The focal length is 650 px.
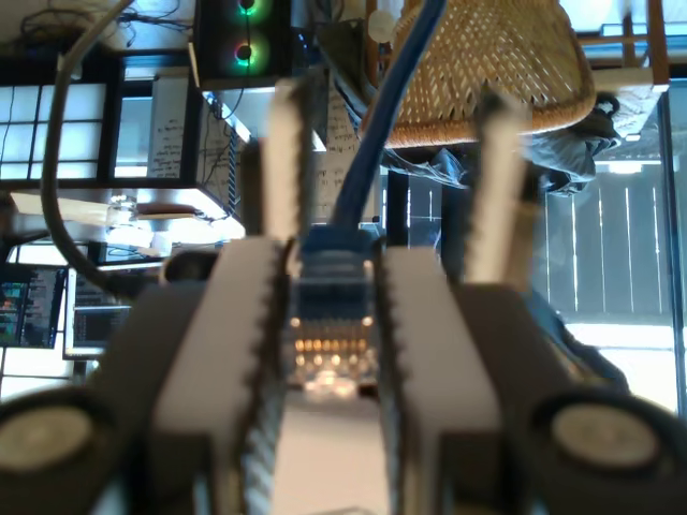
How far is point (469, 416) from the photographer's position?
67mm

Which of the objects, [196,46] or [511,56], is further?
[196,46]

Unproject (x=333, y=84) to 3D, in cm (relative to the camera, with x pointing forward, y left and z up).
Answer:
(203.7, 2.4, 55.2)

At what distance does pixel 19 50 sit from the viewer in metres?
2.388

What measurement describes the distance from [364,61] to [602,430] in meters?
1.907

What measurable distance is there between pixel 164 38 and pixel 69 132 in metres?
0.501

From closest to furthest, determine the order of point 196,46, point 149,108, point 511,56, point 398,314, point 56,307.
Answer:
1. point 398,314
2. point 511,56
3. point 196,46
4. point 56,307
5. point 149,108

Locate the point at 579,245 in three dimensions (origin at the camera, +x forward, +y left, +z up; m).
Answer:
(2.961, -1.073, 0.075)

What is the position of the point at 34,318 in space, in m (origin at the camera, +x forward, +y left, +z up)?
(2.144, 0.995, -0.183)

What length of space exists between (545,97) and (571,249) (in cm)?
183.0

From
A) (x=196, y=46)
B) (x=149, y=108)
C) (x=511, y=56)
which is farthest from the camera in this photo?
(x=149, y=108)

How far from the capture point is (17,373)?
7.825 ft

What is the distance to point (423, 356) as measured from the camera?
3.02 inches

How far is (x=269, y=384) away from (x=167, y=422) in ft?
0.047

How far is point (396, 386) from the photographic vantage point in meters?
0.074

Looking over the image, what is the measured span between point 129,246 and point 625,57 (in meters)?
1.579

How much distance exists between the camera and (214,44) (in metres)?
1.607

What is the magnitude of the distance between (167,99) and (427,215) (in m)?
1.114

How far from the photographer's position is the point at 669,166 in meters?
2.533

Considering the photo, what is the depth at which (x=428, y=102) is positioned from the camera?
1.312 metres

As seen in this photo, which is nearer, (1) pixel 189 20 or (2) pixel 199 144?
(2) pixel 199 144

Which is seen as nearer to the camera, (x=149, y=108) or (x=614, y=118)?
(x=614, y=118)

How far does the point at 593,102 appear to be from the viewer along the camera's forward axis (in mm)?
1319
